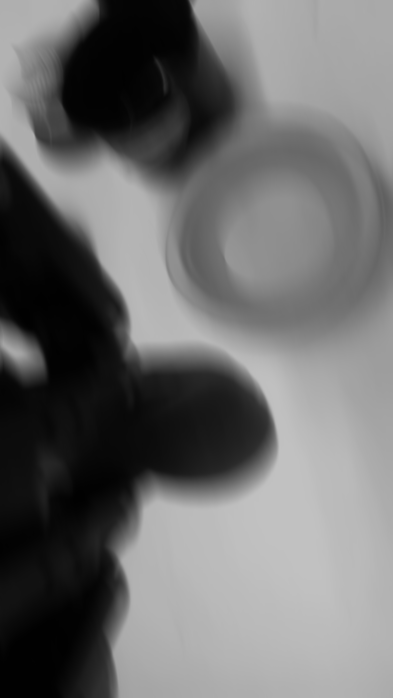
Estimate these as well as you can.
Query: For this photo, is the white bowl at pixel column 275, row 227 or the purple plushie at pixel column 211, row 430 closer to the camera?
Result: The purple plushie.
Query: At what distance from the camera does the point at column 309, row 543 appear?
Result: Roughly 339 millimetres.
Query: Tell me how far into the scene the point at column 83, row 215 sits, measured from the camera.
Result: Roughly 432 millimetres.
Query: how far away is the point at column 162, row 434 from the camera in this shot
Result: Roughly 146 millimetres.
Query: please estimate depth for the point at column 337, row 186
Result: Roughly 319 millimetres.
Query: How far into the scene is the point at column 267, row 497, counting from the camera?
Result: Roughly 352 millimetres.
